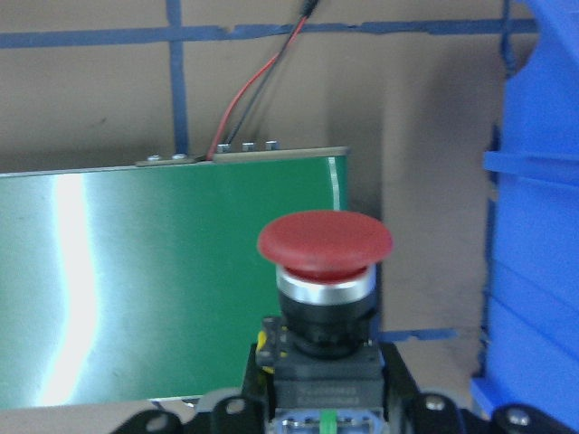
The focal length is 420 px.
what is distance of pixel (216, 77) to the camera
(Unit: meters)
0.303 m

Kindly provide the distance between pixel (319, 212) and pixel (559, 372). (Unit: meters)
0.206 m

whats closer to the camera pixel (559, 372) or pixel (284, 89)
Pixel (559, 372)

